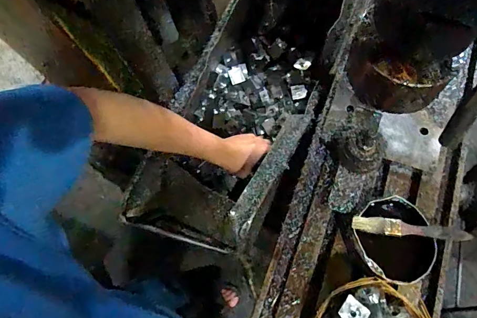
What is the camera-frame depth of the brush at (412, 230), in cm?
44.7
